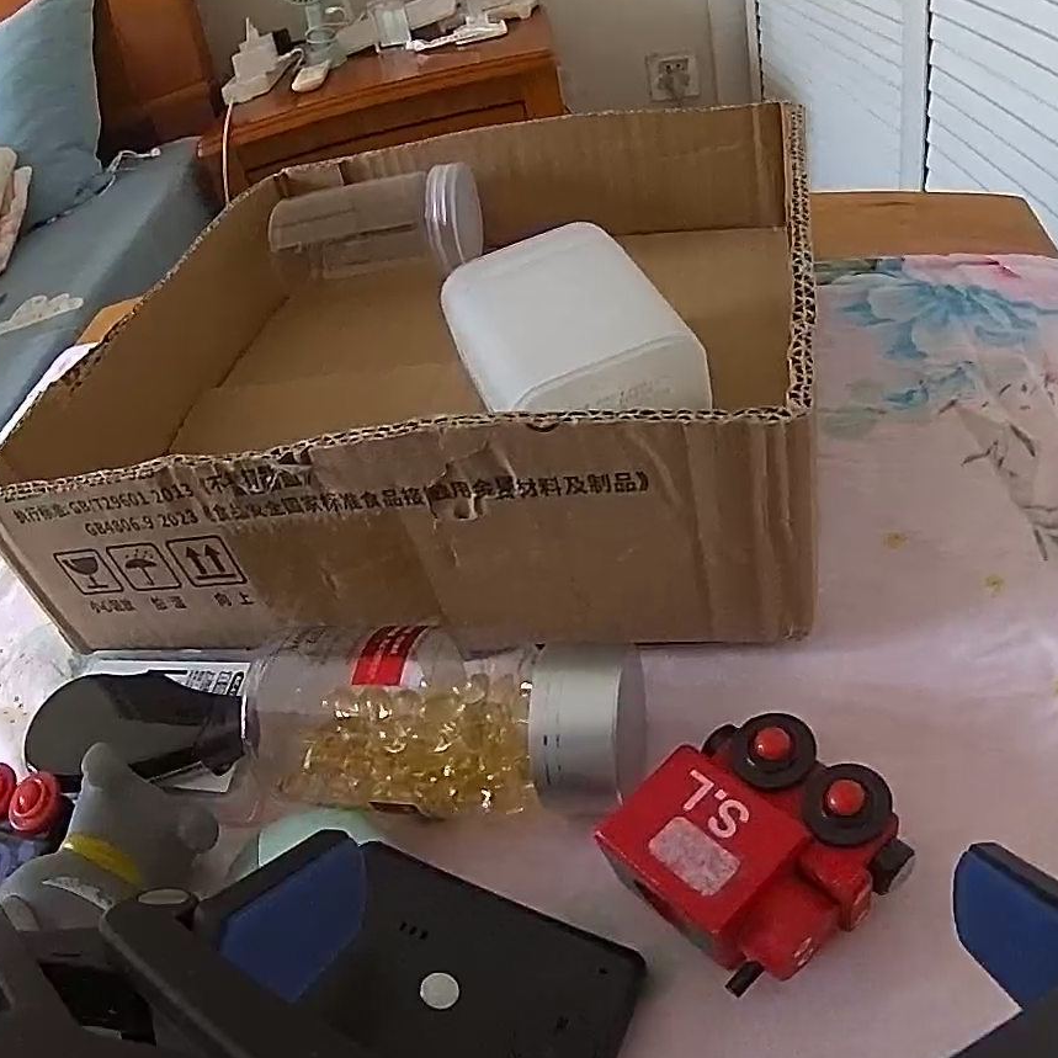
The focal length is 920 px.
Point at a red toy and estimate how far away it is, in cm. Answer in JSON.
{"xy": [758, 846], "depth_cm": 18.2}
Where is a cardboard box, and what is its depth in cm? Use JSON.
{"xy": [142, 530], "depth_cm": 22.5}
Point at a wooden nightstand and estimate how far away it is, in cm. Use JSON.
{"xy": [375, 102], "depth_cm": 96.2}
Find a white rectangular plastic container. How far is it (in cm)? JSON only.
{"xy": [559, 324], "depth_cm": 26.1}
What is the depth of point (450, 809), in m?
0.212
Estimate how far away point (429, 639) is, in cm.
20.9
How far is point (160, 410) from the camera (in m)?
0.317
